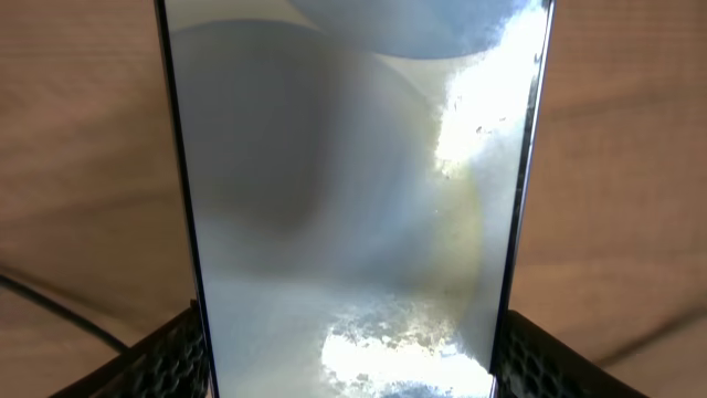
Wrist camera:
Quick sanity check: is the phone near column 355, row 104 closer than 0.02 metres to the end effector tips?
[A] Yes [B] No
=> [B]
